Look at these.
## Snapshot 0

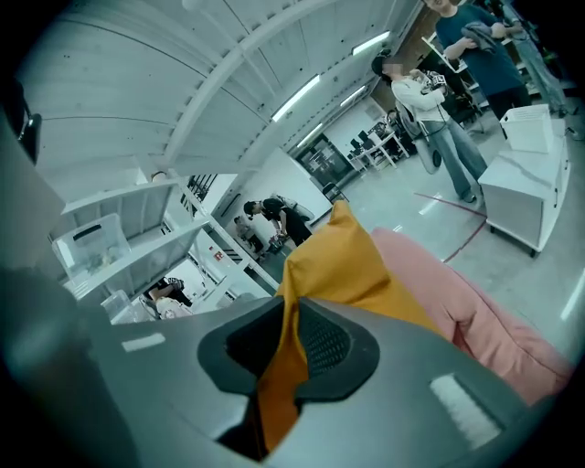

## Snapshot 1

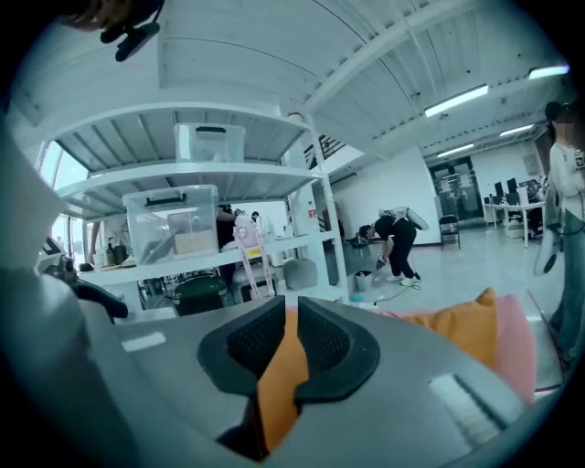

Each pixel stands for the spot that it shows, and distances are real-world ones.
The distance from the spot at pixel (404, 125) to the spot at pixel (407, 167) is 1.4 metres.
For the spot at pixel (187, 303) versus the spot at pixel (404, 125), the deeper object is the spot at pixel (404, 125).
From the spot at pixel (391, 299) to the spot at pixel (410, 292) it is 0.3 metres.
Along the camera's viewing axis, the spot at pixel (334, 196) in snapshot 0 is 4.0 metres out.
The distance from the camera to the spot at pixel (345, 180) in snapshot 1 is 4.6 metres.
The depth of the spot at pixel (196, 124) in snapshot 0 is 1.5 metres.
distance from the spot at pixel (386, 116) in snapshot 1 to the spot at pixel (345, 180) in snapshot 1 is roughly 2.7 metres
